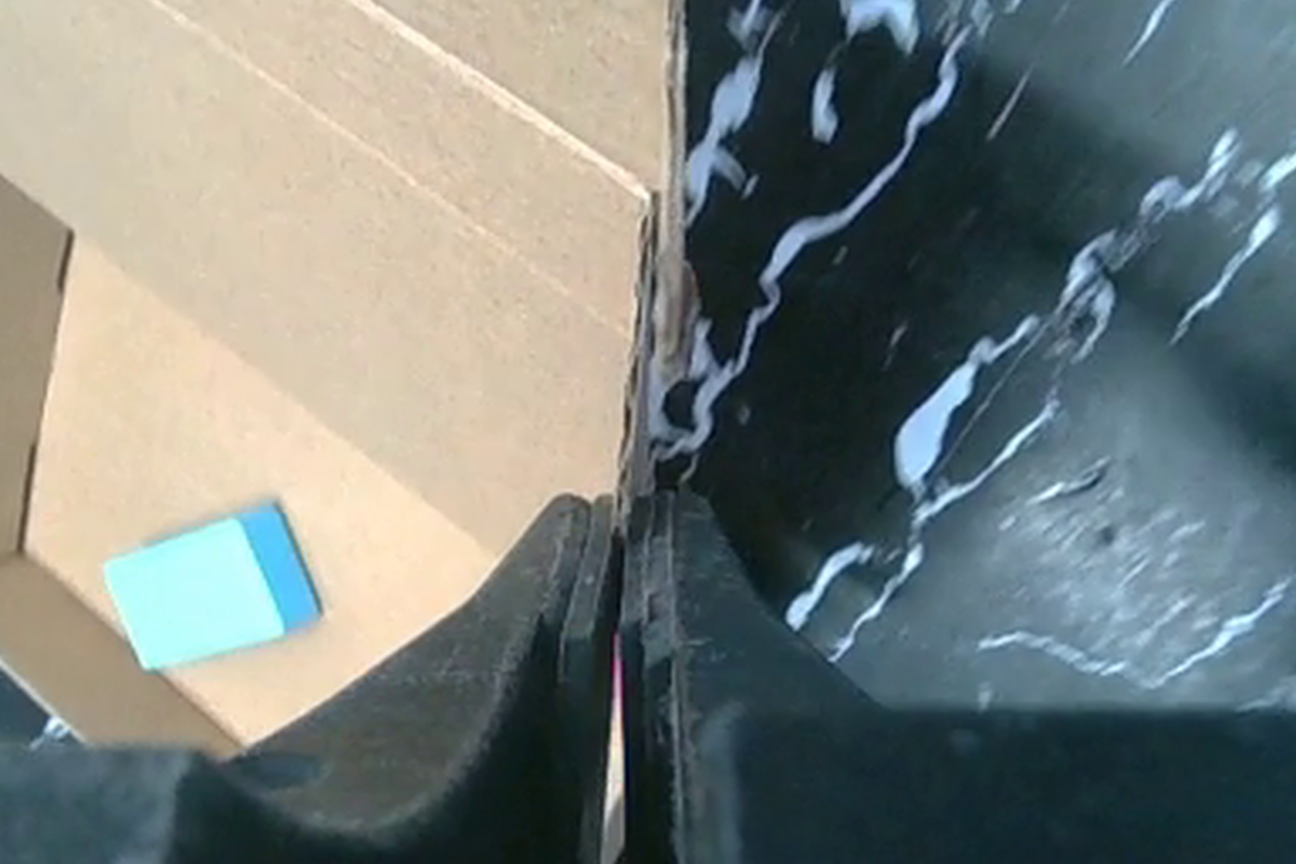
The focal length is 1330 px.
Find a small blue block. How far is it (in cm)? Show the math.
Position in the image: (214, 588)
Edge pixels: (191, 530), (230, 648)
Size in the image = √((230 - 191)² + (648 - 530)²) = 124 px
Physical size ≈ 3.2 cm
Depth = focal length · physical size / size in the image = 1330 · 3.2 / 124 = 34.3 cm
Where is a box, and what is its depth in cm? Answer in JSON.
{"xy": [305, 99], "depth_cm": 18.9}
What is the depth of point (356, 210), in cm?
20.0
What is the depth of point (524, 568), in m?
0.11
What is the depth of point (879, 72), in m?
0.25
